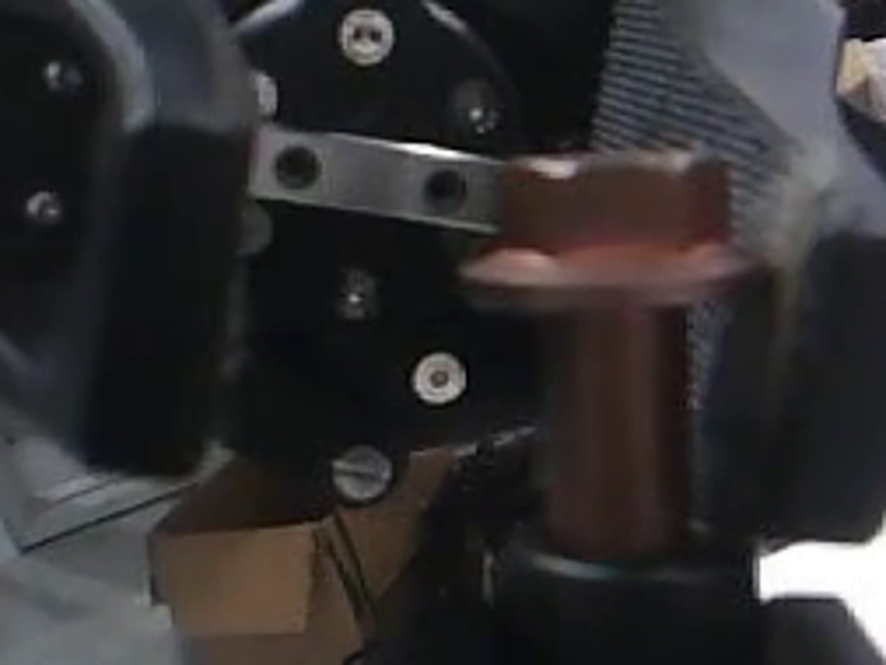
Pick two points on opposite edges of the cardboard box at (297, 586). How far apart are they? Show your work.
True size ≈ 29.8 cm
Endpoints: (156, 592), (394, 583)
Size in pixels = √((394 - 156)² + (592 - 583)²) = 238 px
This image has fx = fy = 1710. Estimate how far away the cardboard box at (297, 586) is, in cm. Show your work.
Distance from the camera = focal length × true size / size in pixels = 1710 × 29.8 / 238 = 214.1 cm
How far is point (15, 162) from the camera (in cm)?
15.4
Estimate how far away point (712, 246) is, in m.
0.10
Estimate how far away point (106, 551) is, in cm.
276.9
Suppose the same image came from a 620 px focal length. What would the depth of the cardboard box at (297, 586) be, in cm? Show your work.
Distance from the camera = focal length × true size / size in pixels = 620 × 29.8 / 238 = 77.6 cm
